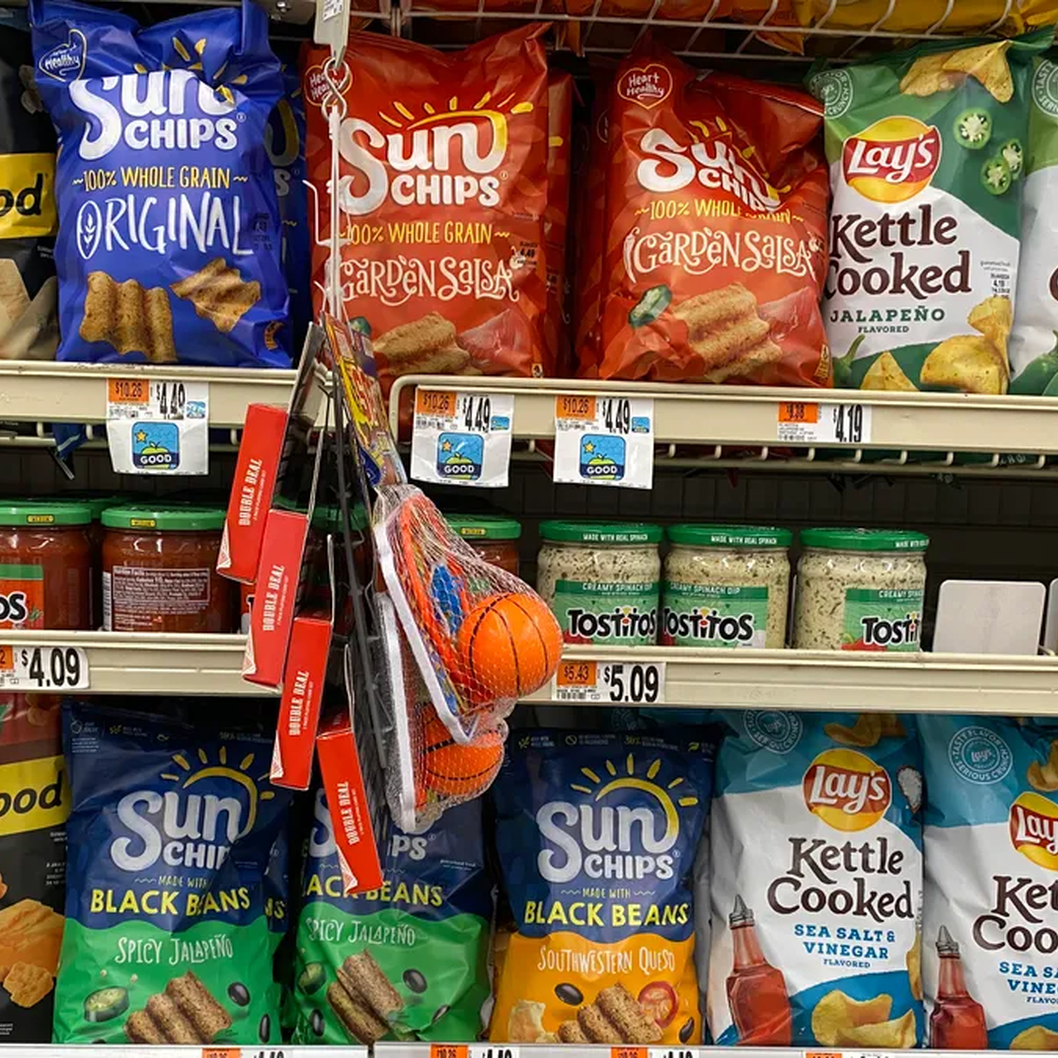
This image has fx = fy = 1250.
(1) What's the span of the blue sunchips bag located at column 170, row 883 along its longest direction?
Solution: approx. 270 millimeters
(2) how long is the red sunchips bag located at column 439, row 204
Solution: approx. 254 millimeters
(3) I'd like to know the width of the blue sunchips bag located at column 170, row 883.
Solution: approx. 184 millimeters
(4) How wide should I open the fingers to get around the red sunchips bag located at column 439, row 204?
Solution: approx. 181 millimeters
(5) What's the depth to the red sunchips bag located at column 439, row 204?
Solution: approx. 957 millimeters
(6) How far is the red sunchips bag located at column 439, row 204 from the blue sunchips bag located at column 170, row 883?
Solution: approx. 599 millimeters
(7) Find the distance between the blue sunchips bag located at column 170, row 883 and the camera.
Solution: approx. 1046 millimeters
